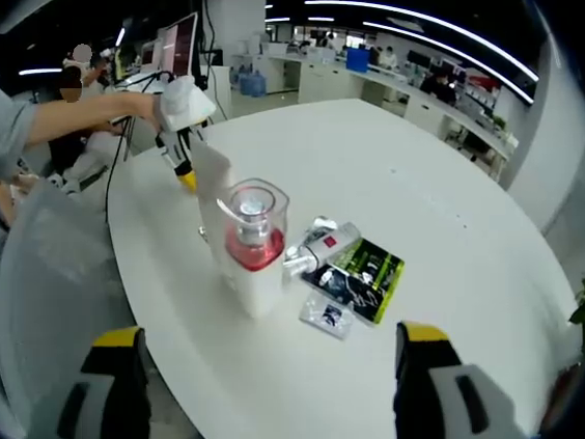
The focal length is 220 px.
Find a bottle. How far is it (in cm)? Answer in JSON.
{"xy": [255, 206], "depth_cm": 12.9}
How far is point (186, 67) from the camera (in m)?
0.464
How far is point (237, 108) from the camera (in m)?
2.610
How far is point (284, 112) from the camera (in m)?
0.679
